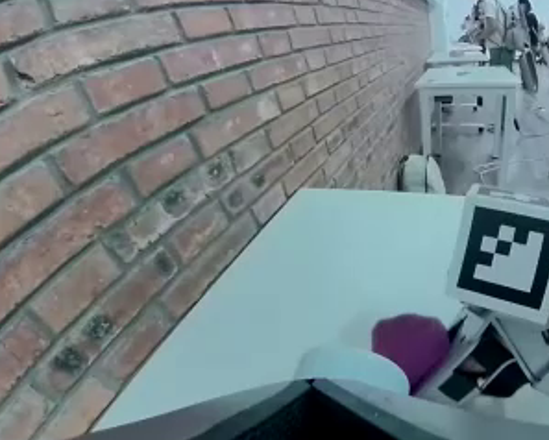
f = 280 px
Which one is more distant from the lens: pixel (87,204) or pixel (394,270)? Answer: pixel (394,270)
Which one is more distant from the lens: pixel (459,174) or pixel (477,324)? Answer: pixel (459,174)
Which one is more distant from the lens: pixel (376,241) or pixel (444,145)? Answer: pixel (444,145)
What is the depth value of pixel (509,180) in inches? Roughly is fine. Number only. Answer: 65
